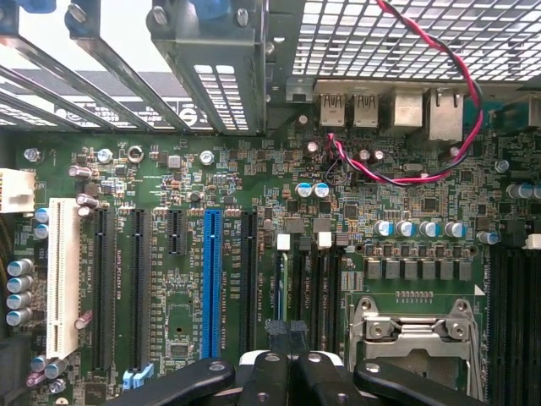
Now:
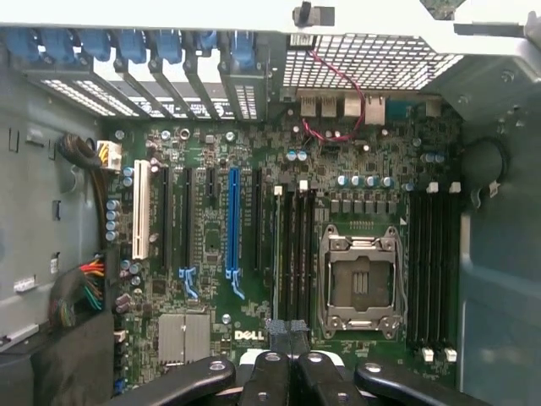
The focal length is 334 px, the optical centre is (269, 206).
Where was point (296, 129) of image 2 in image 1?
[312, 147]
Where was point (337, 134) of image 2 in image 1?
[379, 156]
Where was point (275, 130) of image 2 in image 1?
[279, 148]
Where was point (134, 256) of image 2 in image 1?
[50, 354]
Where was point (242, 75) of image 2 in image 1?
[205, 40]
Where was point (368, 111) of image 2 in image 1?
[436, 118]
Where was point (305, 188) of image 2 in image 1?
[328, 244]
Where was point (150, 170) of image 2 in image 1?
[78, 213]
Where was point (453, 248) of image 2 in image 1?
out of view
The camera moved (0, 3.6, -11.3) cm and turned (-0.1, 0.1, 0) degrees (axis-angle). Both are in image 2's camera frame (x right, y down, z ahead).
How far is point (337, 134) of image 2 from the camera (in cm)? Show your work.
In image 1: (379, 156)
Lens distortion: small
Corrected for the turn = (379, 156) rotated by (0.1, -0.1, 0) degrees = (378, 155)
Parallax in x = 378 - 337 = 41 px
Pixels from centre = 378 - 269 = 109 px
Depth = (focal length · move right - pixels from centre · move ahead) / parallax = (334 · 0 - 109 · (-11.3)) / 41 = (0 - (-1231.7)) / 41 = 1231.7 / 41 = 30.0 cm
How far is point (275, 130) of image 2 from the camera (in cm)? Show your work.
In image 1: (279, 148)
Lens distortion: small
Corrected for the turn = (279, 148) rotated by (0.1, -0.1, 0) degrees = (278, 147)
Parallax in y = 147 - 130 = 17 px
Pixels from centre = 147 - 206 = -59 px
Depth = (focal length · move down - pixels from centre · move ahead) / parallax = (334 · 3.6 - (-59) · (-11.3)) / 17 = (1202.4 - 666.7) / 17 = 535.7 / 17 = 31.5 cm
